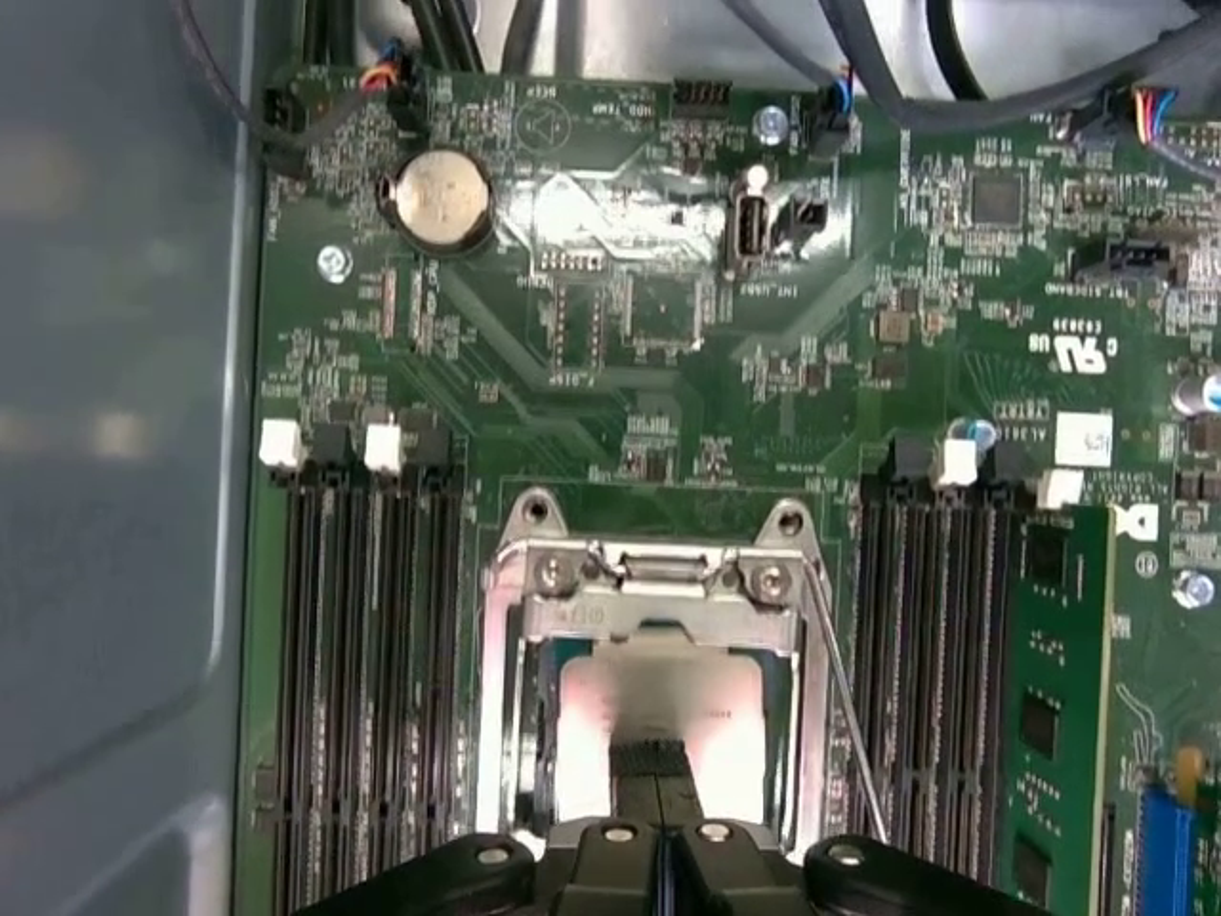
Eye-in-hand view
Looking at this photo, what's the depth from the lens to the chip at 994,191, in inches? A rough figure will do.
Maybe 7 in.
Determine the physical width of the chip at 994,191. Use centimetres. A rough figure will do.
Approximately 1 cm.
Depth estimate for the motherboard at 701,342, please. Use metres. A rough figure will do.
Its depth is about 0.17 m.
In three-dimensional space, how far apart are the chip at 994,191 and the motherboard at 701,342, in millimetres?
roughly 75 mm
